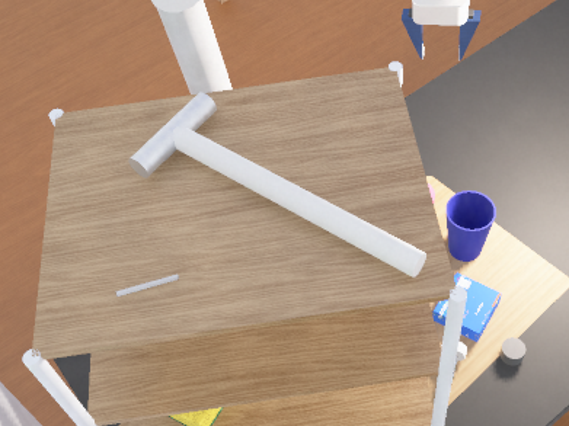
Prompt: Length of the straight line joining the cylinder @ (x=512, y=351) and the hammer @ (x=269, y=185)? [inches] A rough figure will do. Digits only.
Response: 23

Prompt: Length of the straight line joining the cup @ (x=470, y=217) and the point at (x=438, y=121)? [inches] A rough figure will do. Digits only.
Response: 11

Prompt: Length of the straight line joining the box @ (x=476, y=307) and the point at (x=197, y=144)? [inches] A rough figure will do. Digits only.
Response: 24

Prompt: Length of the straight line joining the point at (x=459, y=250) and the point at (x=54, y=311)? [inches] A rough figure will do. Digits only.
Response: 29

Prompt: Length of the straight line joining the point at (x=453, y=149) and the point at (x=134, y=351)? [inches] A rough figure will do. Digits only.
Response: 31

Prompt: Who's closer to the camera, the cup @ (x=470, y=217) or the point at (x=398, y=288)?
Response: point at (x=398, y=288)

